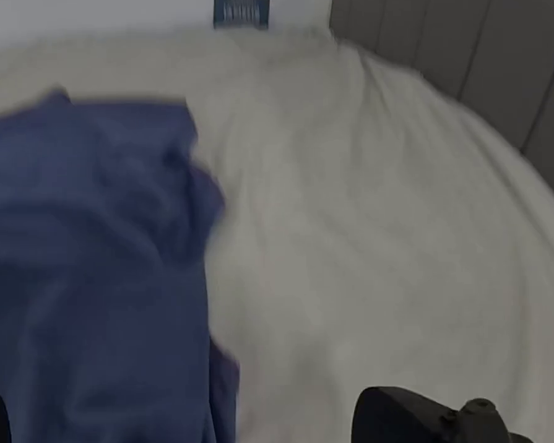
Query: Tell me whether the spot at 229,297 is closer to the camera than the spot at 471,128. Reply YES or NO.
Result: YES
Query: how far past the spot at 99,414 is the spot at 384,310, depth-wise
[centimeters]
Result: 10.2
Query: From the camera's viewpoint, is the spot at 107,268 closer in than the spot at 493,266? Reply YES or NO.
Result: YES
